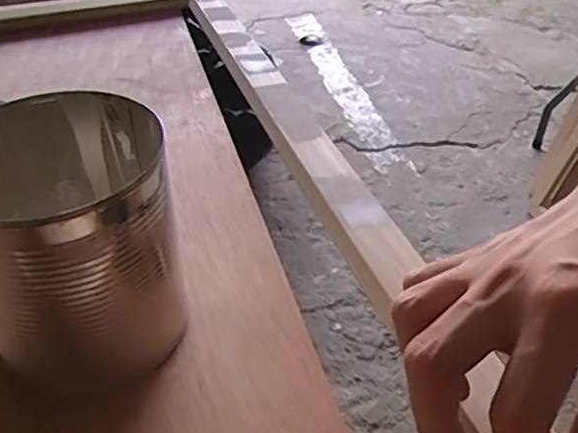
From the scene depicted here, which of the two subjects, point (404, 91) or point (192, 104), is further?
point (404, 91)

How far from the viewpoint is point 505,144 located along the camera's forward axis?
6.092ft

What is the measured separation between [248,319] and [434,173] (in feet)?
4.93

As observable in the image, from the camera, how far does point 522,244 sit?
253mm

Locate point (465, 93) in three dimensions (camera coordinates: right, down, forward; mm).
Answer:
(610, -426, 2118)

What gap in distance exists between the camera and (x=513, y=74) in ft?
7.32

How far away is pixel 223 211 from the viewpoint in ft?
1.30

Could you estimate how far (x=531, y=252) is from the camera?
0.24 metres

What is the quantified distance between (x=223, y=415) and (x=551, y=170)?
140.9 cm

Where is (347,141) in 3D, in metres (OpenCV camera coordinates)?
(0.179, -0.232, 1.880)

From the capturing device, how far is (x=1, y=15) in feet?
2.10

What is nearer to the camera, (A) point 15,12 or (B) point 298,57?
(A) point 15,12

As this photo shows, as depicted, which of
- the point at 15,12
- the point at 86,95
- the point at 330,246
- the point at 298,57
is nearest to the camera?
the point at 86,95

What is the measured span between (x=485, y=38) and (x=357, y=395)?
1800mm

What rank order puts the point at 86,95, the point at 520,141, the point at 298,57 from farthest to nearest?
the point at 298,57 → the point at 520,141 → the point at 86,95

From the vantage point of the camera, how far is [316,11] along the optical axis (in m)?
2.76

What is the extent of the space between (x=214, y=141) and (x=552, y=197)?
1306 millimetres

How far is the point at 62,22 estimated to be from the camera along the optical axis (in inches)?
25.46

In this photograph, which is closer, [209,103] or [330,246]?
[209,103]

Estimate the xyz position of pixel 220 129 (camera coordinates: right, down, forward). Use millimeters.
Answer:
(-53, -68, 473)

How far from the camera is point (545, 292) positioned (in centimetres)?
22.3

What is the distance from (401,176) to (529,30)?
4.143 ft

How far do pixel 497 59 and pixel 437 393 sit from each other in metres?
2.33
